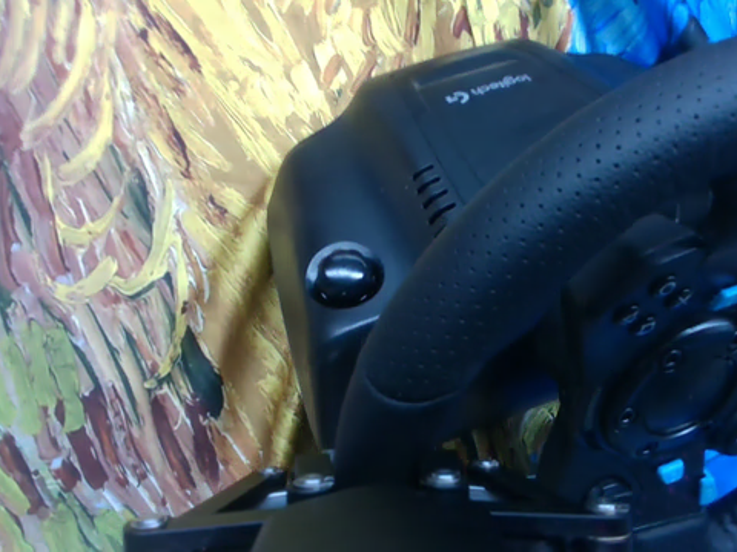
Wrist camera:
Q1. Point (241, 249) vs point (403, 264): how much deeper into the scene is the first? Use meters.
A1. 0.120

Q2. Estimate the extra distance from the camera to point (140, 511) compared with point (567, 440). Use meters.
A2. 0.106

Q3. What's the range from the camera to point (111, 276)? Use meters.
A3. 0.410

